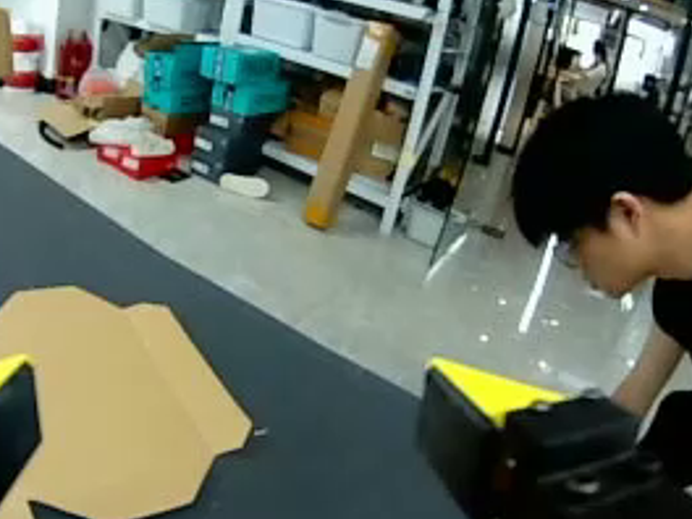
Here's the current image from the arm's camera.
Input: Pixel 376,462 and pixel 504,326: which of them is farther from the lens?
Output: Pixel 504,326.
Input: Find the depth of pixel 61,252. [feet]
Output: 1.8 ft.
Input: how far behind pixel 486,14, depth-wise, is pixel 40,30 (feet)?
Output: 2.0 ft.
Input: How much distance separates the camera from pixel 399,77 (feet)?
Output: 8.4 ft.
